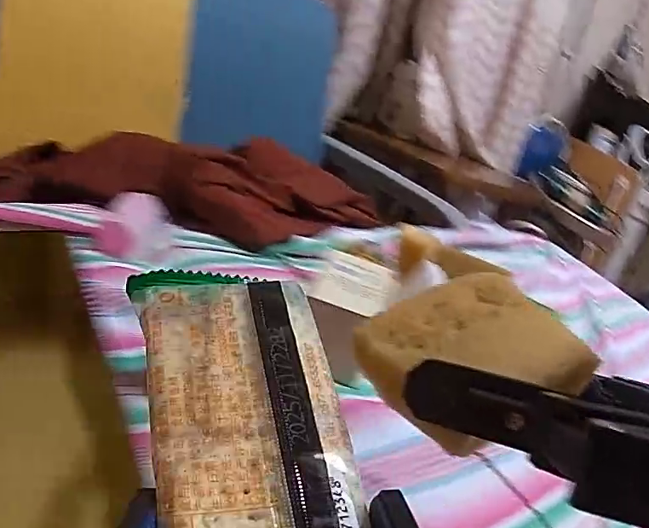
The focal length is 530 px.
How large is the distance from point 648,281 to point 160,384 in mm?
3167

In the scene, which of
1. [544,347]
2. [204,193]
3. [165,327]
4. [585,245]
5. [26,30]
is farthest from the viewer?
[585,245]

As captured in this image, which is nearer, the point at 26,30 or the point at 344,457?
the point at 344,457

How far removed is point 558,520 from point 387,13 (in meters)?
1.41

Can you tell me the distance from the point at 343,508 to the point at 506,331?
0.11 m

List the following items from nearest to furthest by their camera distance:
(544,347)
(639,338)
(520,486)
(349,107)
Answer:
1. (544,347)
2. (520,486)
3. (639,338)
4. (349,107)

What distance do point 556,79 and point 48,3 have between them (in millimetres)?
2042

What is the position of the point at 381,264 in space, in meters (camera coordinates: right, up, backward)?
(0.047, 0.001, -0.435)

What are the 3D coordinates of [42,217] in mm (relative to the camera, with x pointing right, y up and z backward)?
(-239, 49, -403)

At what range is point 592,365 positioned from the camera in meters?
0.17

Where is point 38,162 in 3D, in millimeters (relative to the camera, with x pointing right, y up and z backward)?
(-341, 138, -566)

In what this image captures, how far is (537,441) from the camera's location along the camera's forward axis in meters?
0.14

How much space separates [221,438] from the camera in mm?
112

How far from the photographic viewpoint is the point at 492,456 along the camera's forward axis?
1.020ft

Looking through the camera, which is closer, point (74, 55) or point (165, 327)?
point (165, 327)

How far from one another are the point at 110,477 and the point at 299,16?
114.0 cm

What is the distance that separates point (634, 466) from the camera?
0.325 ft

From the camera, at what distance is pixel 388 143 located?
138.3cm

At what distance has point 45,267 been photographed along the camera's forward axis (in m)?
0.31

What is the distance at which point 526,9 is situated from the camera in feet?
5.27

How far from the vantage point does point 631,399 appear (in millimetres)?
180

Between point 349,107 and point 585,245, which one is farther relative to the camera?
point 585,245

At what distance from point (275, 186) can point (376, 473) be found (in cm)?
38.3
